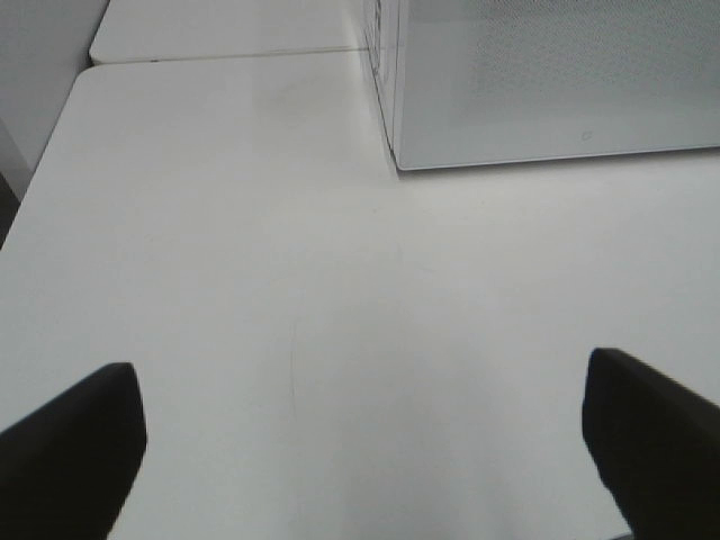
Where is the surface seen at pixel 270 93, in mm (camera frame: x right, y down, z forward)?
(-102, -176, 647)

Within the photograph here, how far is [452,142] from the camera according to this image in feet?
1.700

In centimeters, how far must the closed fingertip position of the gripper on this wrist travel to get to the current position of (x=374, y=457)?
26.6

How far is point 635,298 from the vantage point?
1.468ft

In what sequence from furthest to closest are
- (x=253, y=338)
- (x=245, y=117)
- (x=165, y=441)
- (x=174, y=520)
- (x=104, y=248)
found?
(x=245, y=117), (x=104, y=248), (x=253, y=338), (x=165, y=441), (x=174, y=520)

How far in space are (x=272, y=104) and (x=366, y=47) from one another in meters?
0.163

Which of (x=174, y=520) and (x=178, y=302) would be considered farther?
(x=178, y=302)

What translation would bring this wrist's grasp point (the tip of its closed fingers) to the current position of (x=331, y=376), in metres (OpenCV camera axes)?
(-0.019, 0.063, 0.283)

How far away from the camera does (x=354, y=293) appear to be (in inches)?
17.86

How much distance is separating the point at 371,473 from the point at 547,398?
0.134 metres

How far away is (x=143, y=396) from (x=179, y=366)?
3.1cm

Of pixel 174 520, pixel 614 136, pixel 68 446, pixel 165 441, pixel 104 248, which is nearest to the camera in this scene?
pixel 68 446

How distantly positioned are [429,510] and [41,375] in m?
0.290

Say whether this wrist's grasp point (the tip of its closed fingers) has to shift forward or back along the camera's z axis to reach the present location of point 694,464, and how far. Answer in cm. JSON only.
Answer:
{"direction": "back", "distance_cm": 3.5}

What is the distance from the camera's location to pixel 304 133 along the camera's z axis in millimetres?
596

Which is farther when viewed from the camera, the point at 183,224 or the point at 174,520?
the point at 183,224

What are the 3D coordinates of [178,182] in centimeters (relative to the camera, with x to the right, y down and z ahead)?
(-17.6, -6.2, 54.7)

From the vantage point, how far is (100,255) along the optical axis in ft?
1.587

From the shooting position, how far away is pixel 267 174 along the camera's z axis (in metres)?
0.553

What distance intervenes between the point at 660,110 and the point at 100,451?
55.3cm

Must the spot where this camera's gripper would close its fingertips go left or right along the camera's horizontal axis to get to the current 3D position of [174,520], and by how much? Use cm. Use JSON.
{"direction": "left", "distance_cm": 11.1}

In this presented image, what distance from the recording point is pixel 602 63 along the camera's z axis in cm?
47.2

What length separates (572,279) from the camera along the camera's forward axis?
1.511 ft

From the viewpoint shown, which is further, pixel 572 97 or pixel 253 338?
pixel 572 97

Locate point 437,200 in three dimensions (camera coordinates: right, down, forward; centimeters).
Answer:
(7.5, -4.2, 52.5)

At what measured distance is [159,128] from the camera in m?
0.604

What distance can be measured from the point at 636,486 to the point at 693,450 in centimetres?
2.1
